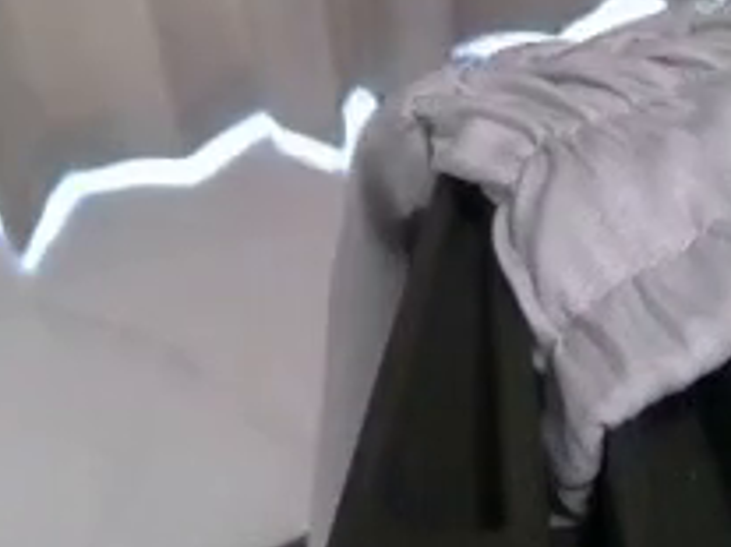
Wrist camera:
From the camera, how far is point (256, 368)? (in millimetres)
1324 mm
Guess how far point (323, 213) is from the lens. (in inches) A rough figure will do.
58 in
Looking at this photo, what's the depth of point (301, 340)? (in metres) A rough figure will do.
1.34 m
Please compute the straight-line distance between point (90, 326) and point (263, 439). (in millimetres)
279 mm
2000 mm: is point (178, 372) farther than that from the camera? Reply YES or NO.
NO
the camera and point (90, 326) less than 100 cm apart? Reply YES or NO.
NO
